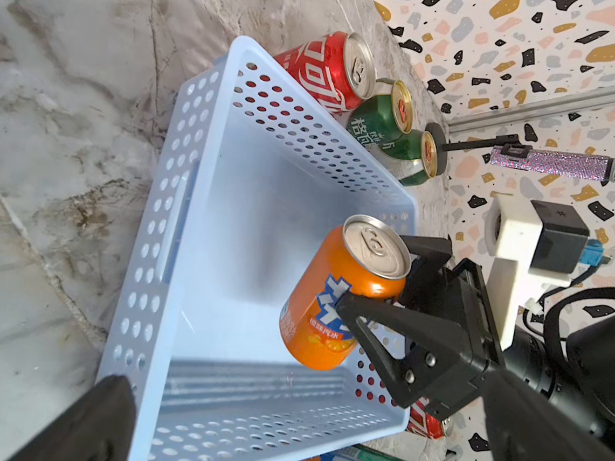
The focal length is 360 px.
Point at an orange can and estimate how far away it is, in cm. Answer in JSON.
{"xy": [362, 259], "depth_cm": 23.5}
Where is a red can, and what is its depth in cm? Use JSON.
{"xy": [330, 64], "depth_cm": 29.2}
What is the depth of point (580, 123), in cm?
81.9
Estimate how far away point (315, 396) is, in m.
0.40
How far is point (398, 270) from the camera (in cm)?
24.1
